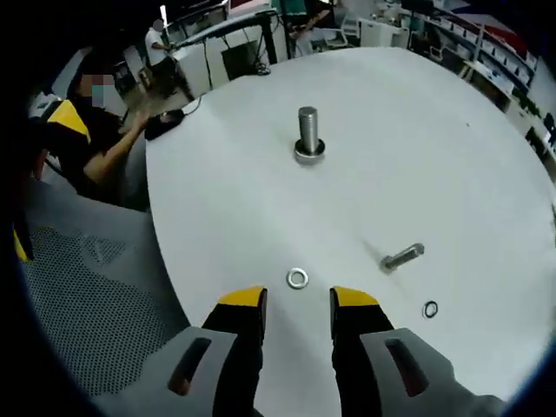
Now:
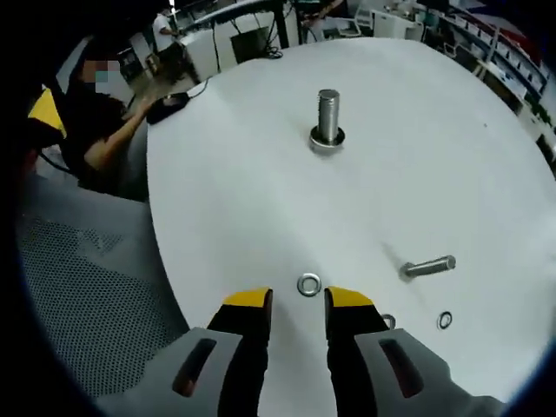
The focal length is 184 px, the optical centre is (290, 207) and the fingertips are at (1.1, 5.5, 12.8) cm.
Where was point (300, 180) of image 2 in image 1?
[286, 188]
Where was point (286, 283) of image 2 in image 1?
[276, 278]
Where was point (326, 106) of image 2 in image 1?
[305, 122]
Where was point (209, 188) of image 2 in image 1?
[205, 199]
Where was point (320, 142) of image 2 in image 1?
[302, 154]
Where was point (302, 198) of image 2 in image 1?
[288, 204]
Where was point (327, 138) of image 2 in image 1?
[308, 149]
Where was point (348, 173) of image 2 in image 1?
[329, 179]
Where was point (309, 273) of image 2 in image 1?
[296, 268]
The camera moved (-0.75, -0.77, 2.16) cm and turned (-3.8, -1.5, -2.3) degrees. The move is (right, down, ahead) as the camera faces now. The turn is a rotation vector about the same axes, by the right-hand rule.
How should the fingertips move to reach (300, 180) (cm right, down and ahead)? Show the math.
In image 1: (286, 188)
Lens distortion: small
Corrected for the turn = (286, 188) rotated by (3.8, 1.5, 2.3) degrees = (292, 176)
Shift in x = 292 - 300 = -8 px, too small to triangulate
Depth by eye ≈ 17.6 cm
Right of the camera = (x - centre x) · depth / focal length = (300 - 290) · 17.6 / 184 = 1.0 cm
Down from the camera = (y - centre y) · depth / focal length = (180 - 207) · 17.6 / 184 = -2.6 cm
From the fingertips = (right, down, depth) - fingertips = (1.0, -2.6, 17.6) - (1.1, 5.5, 12.8) = (-0.1, -8.1, 4.8) cm
Is that point where the fingertips would close? no
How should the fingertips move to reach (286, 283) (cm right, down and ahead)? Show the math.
In image 1: (276, 278)
Lens distortion: small
Corrected for the turn = (276, 278) rotated by (3.8, 1.5, 2.3) degrees = (279, 264)
Shift in y = 264 - 283 = -19 px
Pixels from centre = 264 - 207 = 57 px
Depth = (focal length · move down - pixels from centre · move ahead) / shift = (184 · (-0.77) - 57 · 2.16) / (-19) = (-141.68 - 123.12) / (-19) = -264.8 / (-19) = 13.9 cm
Right of the camera ≈ -0.3 cm
Down from the camera ≈ 6.2 cm
From the fingertips = (right, down, depth) - fingertips = (-0.3, 6.2, 13.9) - (1.1, 5.5, 12.8) = (-1.4, 0.7, 1.1) cm
Is that point where the fingertips would close? maybe
